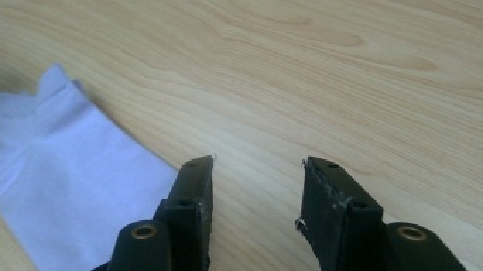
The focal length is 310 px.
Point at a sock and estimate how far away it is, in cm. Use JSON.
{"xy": [74, 181], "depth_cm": 18.8}
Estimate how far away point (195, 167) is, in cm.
9.7
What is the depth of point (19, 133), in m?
0.210
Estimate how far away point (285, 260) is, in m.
0.156
